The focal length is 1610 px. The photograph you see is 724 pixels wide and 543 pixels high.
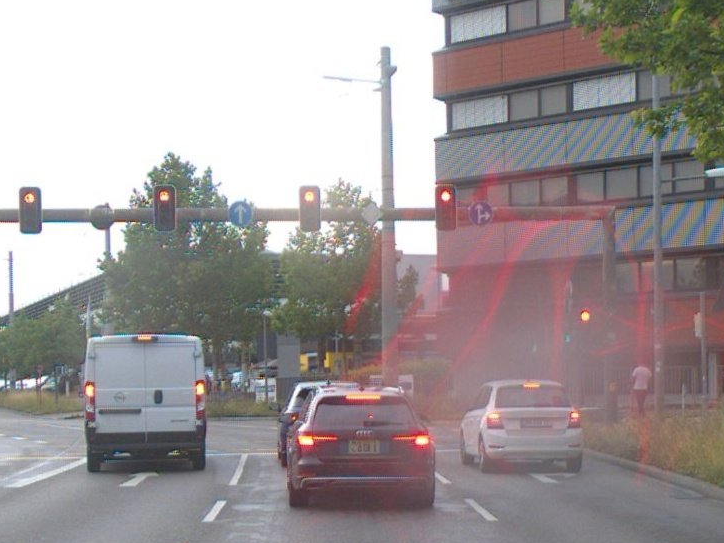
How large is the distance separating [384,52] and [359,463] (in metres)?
36.2

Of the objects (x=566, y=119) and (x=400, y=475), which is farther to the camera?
(x=566, y=119)

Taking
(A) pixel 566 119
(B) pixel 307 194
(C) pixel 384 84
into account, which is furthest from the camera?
(A) pixel 566 119

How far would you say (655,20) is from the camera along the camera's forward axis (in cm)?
1774

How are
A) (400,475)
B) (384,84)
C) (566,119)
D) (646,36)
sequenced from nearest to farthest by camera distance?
(646,36), (400,475), (384,84), (566,119)

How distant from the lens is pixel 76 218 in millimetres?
38743

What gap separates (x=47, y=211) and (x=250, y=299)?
103 ft

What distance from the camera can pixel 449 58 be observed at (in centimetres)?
7825

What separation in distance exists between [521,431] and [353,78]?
96.5 ft

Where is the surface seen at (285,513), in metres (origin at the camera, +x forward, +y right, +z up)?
(18.69, -0.89, -2.68)

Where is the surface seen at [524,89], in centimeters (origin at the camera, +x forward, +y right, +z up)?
(7580, 761, 807)

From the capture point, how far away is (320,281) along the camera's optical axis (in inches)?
2441

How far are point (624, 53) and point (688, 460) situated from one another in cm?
838

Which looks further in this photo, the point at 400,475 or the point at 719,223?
the point at 719,223

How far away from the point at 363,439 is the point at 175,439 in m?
9.02

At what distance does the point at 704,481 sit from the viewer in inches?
858

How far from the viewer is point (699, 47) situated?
57.3ft

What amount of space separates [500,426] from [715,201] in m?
44.2

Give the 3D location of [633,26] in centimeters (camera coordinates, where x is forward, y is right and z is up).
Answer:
(1795, 300, 258)

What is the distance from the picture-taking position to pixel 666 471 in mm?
24221

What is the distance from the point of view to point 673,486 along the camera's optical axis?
21792 millimetres

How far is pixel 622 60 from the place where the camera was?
716 inches
